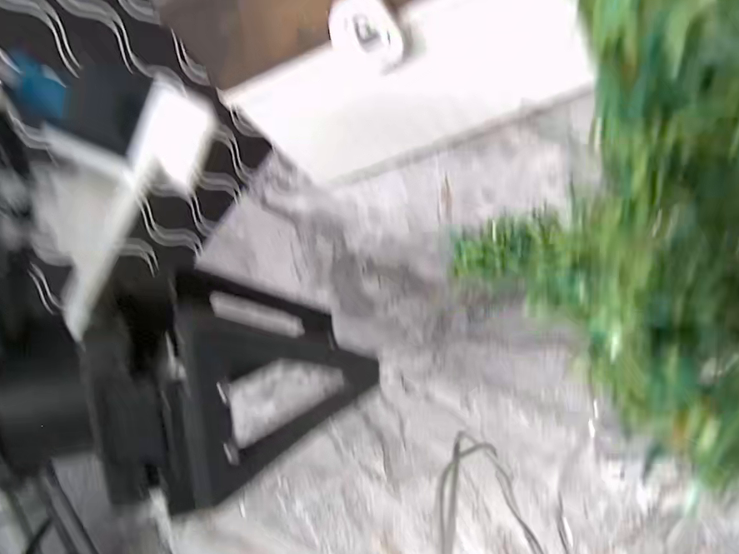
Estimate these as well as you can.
(1) Depth reading at the spot at pixel <346, 466>?
Solution: ~0.422 m
(2) Could you estimate how far the spot at pixel <183, 174> is from the camera?
Solution: ~0.236 m
(3) Along the viewing direction, how far away is the spot at pixel <175, 464>?
Solution: ~0.204 m
(4) How far would I have to move to get from the spot at pixel <214, 404> to the spot at pixel <346, 466> in a straight line?
Solution: ~0.239 m
(5) the camera and the spot at pixel <84, 192> more than 0.6 m apart? Write 1 for yes and 0 for no.
Solution: 0
(6) Could you work out the distance between the spot at pixel <84, 192> and the spot at pixel <432, 504>?
Solution: ~0.259 m
(7) I'm wondering how far the spot at pixel <58, 110> is from the spot at pixel <175, 464>.
Solution: ~0.124 m
(8) What's the z-distance of the spot at pixel <58, 110> from the camera?
Solution: ~0.226 m
